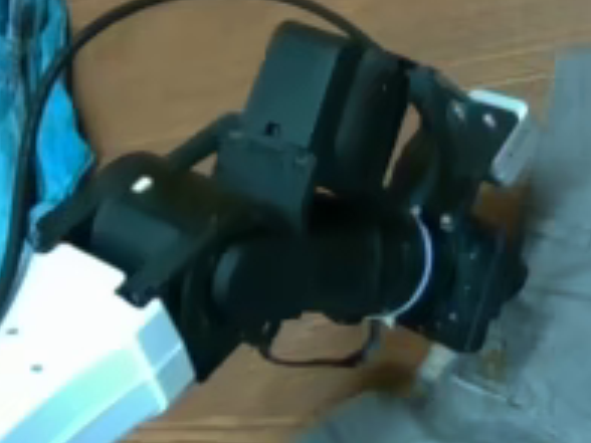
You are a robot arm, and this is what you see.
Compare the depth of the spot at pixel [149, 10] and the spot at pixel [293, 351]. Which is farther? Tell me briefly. That's the spot at pixel [149, 10].
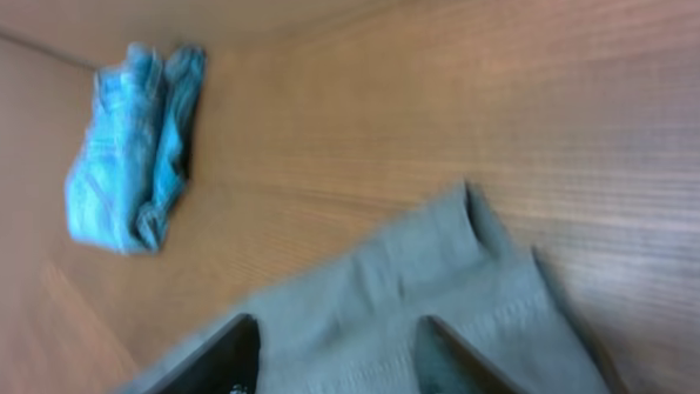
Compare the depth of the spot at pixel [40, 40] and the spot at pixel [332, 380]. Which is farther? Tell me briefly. That's the spot at pixel [40, 40].
